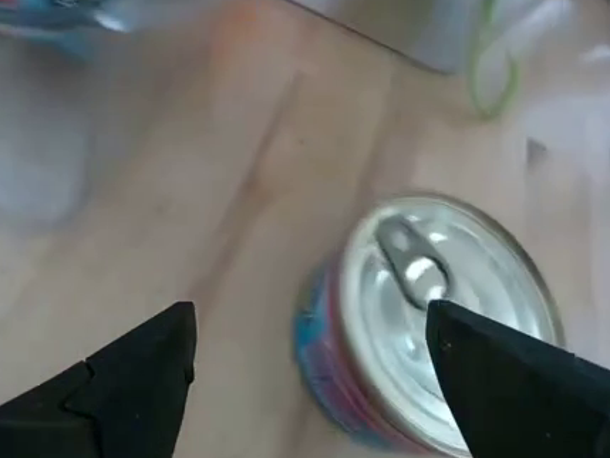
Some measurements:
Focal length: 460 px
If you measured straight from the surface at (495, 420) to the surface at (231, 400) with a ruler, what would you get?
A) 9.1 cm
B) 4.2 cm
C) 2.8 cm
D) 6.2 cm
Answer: A)
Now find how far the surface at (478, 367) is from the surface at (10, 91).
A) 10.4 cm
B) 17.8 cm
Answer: B)
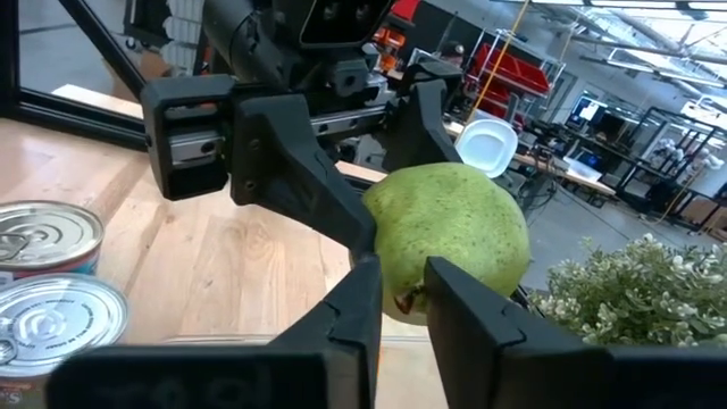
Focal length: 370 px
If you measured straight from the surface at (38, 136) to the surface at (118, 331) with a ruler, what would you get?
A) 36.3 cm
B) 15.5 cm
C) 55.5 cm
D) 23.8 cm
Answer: A)
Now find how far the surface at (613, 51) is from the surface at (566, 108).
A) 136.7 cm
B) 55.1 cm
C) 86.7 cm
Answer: C)
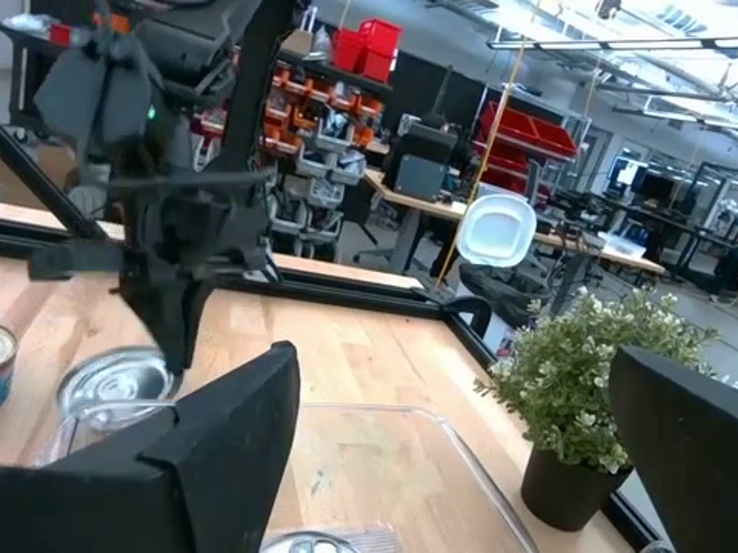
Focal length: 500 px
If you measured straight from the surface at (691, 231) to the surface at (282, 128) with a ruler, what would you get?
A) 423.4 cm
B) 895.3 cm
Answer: A)
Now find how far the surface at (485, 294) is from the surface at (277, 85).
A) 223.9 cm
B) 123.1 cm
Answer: B)
